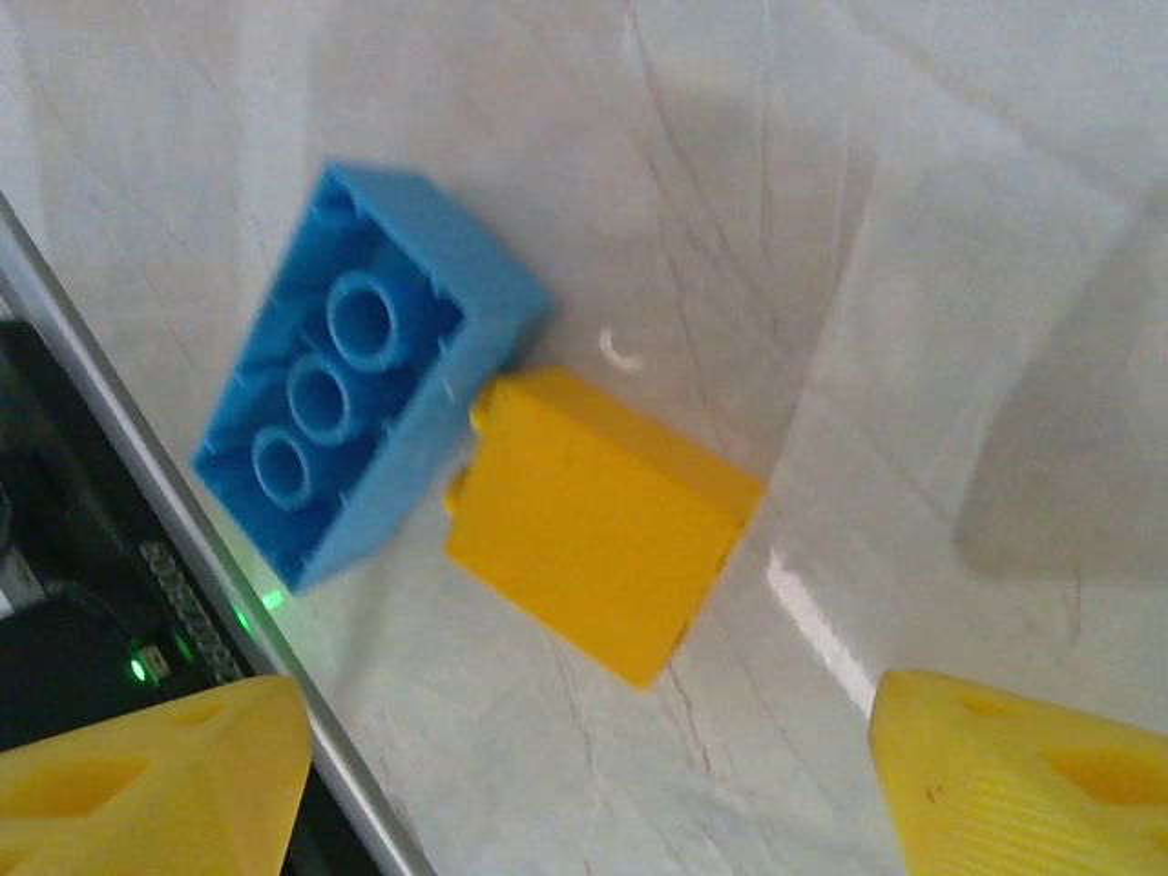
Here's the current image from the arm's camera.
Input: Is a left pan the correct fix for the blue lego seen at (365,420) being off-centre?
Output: Yes.
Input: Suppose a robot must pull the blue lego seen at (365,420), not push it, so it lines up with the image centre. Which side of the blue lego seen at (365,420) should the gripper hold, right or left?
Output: Right.
